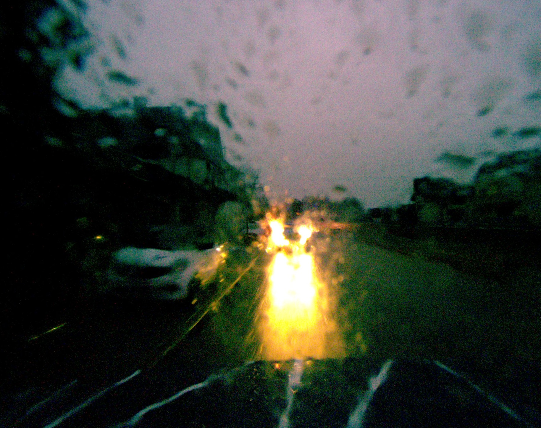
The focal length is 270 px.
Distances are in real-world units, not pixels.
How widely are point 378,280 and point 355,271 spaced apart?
54.5 inches

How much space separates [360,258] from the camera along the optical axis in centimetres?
1188

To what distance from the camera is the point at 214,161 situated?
20531mm

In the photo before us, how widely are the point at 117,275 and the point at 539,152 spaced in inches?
1827

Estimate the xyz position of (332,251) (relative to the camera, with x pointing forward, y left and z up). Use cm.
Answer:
(1491, -351, -211)

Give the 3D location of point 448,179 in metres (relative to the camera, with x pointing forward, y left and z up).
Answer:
(57.37, -40.42, 7.77)

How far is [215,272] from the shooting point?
6.43 meters

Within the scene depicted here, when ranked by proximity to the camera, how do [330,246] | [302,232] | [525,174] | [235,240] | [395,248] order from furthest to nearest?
1. [525,174]
2. [235,240]
3. [330,246]
4. [302,232]
5. [395,248]

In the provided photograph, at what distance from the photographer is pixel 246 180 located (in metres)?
17.7

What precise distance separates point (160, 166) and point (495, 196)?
38655 mm

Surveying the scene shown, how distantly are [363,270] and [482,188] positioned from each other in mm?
37347

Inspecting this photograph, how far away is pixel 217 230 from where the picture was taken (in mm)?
21338

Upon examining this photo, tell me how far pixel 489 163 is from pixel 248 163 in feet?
110

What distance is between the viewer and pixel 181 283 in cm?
493

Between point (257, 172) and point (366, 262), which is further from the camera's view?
point (257, 172)

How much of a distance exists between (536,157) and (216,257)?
41.7 metres

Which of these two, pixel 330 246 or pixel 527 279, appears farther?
pixel 330 246

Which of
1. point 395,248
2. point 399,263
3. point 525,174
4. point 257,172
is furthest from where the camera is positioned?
point 525,174

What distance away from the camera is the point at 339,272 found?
8824 mm

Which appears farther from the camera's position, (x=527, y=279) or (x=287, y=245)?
(x=287, y=245)

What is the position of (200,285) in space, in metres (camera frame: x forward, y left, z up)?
(5.46, 1.37, -1.43)

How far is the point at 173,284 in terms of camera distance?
4862mm

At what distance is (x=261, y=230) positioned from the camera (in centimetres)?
2040
